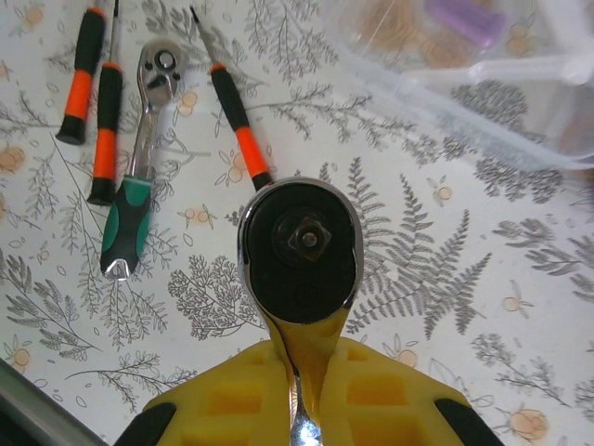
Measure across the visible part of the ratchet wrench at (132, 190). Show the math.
Real size ~ 15.4 cm
Edge pixels: (112, 279), (168, 40)
Apparent size = sqrt((168 - 112)**2 + (279 - 40)**2) = 245 px
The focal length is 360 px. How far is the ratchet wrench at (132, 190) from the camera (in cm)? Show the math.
Distance from the camera = focal length * real size / apparent size = 360 * 15.4 / 245 = 22.6 cm
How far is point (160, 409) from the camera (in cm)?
6.1
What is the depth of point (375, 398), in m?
0.07
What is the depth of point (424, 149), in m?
0.22
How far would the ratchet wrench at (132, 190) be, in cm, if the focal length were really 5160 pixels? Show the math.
Distance from the camera = focal length * real size / apparent size = 5160 * 15.4 / 245 = 324.3 cm
